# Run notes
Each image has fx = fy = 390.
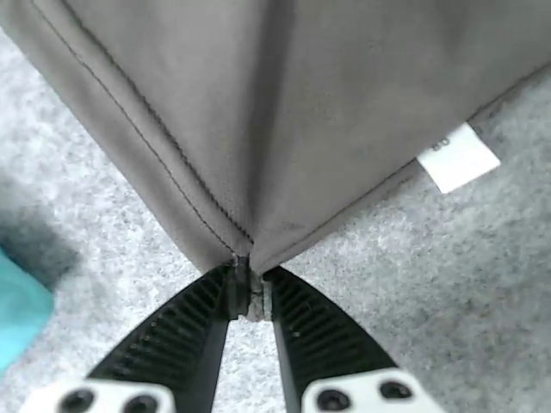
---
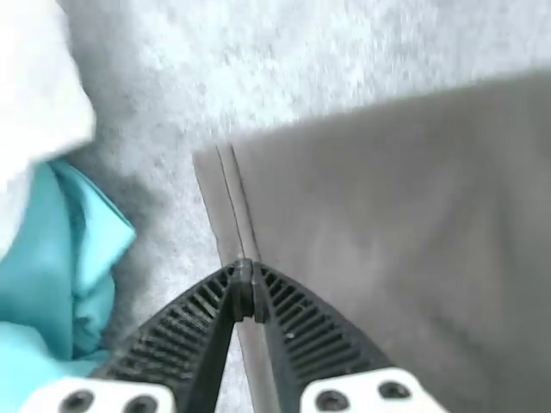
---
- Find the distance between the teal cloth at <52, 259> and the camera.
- Roughly 17.0 cm
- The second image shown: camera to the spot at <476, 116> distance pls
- Roughly 18.6 cm
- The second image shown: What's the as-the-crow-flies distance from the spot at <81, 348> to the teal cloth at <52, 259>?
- Roughly 4.8 cm
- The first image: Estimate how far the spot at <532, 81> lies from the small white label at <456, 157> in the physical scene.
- Roughly 2.9 cm
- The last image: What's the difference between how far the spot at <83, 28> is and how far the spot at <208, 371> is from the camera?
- Roughly 10.6 cm
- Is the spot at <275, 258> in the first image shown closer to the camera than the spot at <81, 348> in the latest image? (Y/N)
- Y
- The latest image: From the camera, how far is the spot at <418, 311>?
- Roughly 18.0 cm
